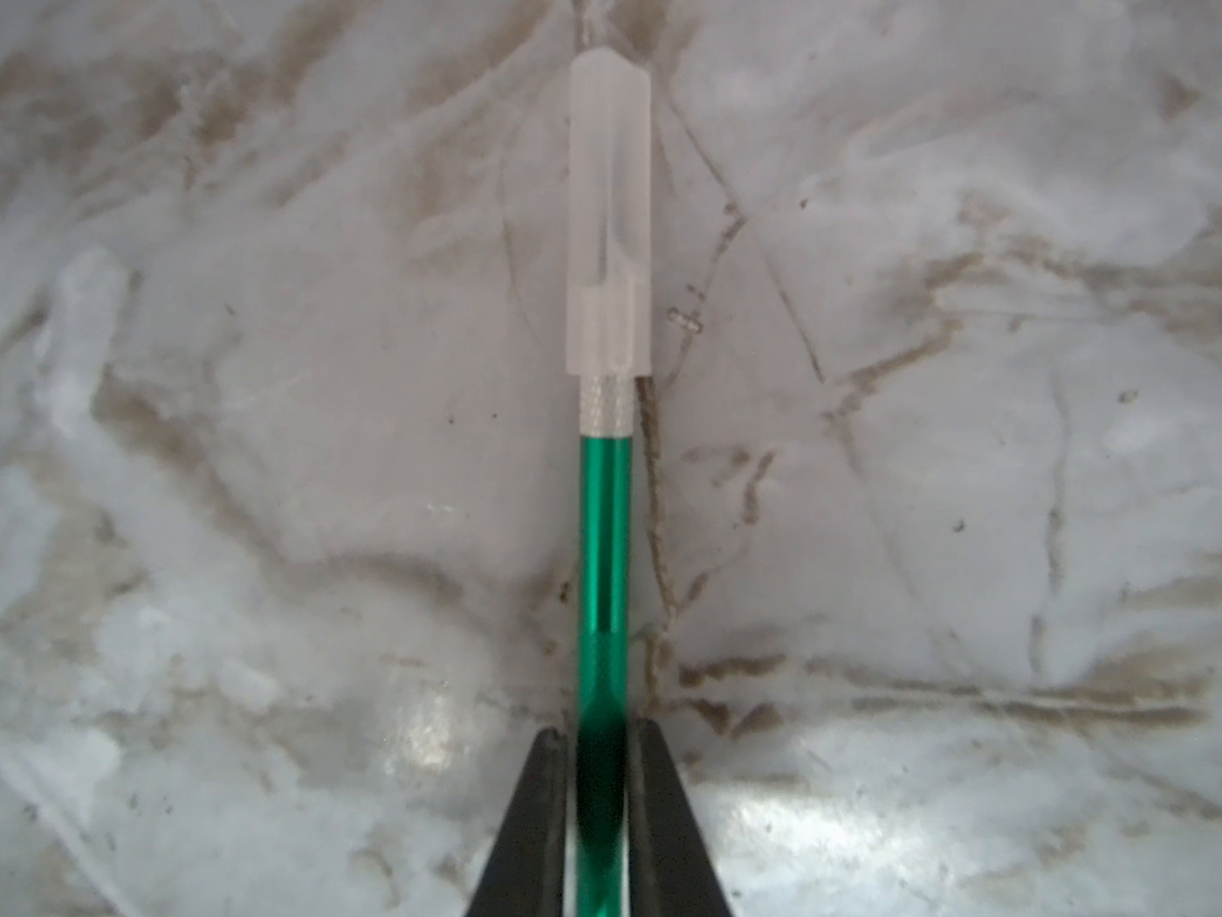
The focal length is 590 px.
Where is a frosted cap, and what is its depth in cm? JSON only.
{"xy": [610, 85], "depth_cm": 8.8}
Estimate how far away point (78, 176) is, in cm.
9.7
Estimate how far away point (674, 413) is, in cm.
9.1
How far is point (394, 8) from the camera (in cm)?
9.0
